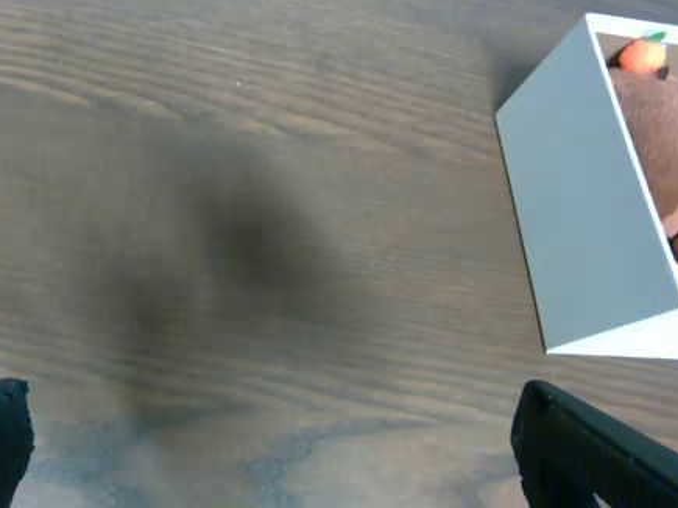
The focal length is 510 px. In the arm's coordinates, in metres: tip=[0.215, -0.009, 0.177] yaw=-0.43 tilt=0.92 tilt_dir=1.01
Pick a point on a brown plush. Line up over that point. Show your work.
Brown plush: at (669, 120)
Where the gripper would land: (202, 451)
Error right in the image ≈ 0.245 m
Error up in the image ≈ 0.168 m
Image right, in the arm's axes = (cos(yaw), sin(yaw)) = (cos(-0.43), sin(-0.43)) = (0.909, -0.417)
Image up, in the arm's axes = (-sin(yaw), cos(yaw)) = (0.417, 0.909)
Move = error right × image right + error up × image up = 0.245 × (0.909, -0.417) + 0.168 × (0.417, 0.909) = (0.293, 0.051) m
New position = tip + move = (0.215, -0.009) + (0.293, 0.051) = (0.508, 0.042) m
Distance to move = √(0.293² + 0.051²) = 0.297 m
Lined up to begin with (within 0.02 m)? 0.297 ≥ 0.02, so no
